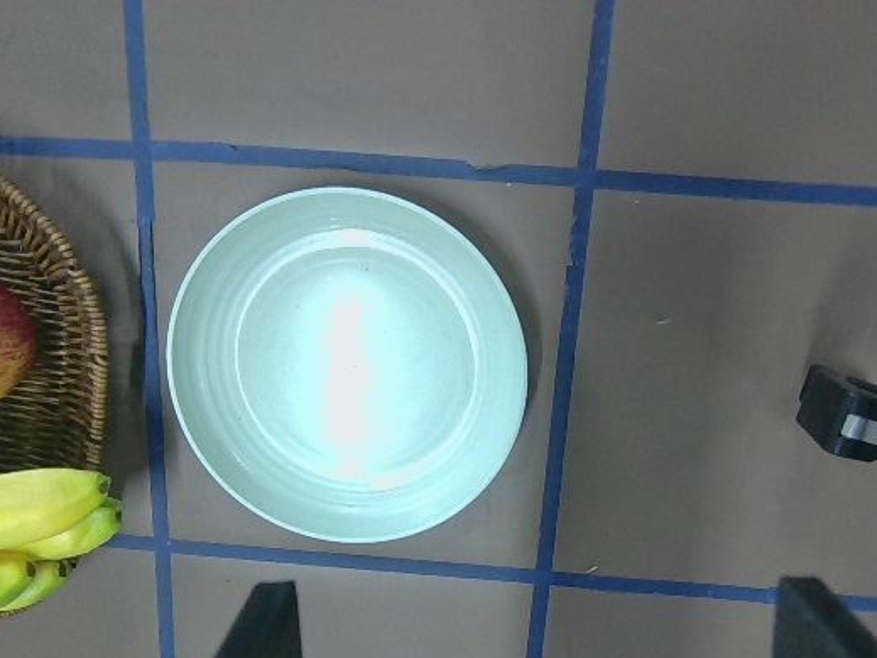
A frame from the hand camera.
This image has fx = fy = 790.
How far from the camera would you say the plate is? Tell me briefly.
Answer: In this image, the depth of the plate is roughly 45 cm.
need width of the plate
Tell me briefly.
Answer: Width-wise, the plate comes in at 19 cm.
